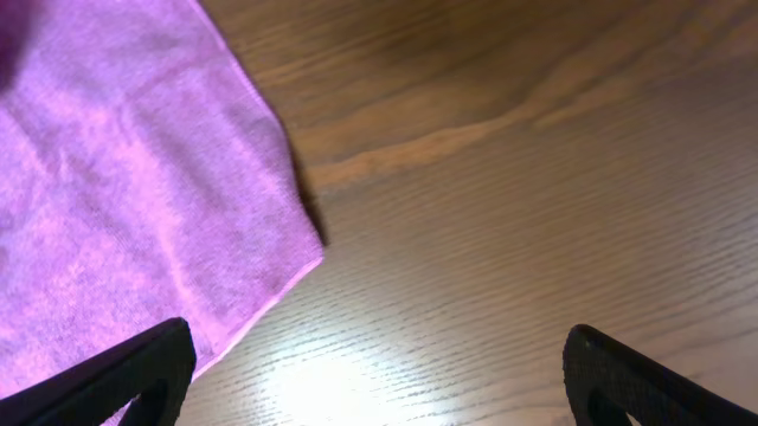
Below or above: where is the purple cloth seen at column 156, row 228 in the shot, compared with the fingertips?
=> above
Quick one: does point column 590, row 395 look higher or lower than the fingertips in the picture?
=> lower
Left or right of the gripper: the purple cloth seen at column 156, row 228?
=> left
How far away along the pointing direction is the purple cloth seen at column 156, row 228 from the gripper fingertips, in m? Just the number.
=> 0.147
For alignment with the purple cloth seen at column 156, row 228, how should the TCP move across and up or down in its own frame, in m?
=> 0.142 left; 0.042 down
